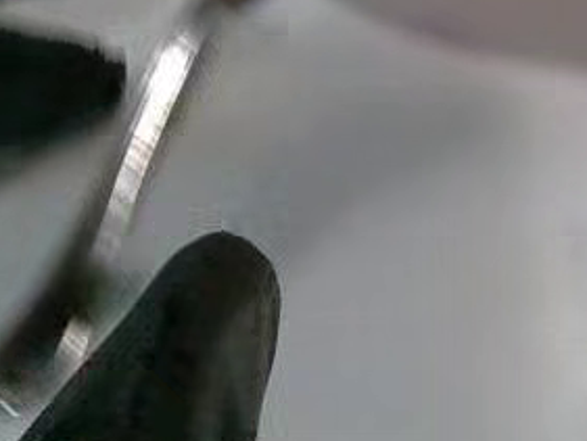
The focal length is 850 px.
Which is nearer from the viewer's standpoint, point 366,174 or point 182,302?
point 182,302

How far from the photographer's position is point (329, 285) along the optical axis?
16.9 centimetres

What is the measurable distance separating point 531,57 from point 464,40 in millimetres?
17

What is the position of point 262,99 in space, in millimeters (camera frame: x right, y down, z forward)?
(-7, -29, 205)

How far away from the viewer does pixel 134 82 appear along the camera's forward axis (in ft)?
0.73

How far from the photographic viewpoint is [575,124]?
172 millimetres

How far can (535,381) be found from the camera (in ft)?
0.47

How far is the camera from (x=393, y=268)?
16.6cm

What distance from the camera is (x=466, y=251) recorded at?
0.534ft

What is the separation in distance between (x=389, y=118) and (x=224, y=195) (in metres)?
0.04

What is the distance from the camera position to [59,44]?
19.8cm

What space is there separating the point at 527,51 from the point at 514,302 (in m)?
0.07

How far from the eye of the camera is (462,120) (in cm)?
18.2

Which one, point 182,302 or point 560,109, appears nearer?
point 182,302

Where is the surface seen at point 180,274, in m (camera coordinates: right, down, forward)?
(-0.012, 0.006, 0.093)

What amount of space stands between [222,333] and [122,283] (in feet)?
0.35

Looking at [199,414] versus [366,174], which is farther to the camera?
[366,174]

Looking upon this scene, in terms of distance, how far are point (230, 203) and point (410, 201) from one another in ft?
0.13

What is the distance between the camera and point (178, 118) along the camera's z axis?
0.690 feet

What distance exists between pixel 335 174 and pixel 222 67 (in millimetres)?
50

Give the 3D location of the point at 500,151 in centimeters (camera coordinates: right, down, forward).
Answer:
(4.4, -1.4, 17.4)
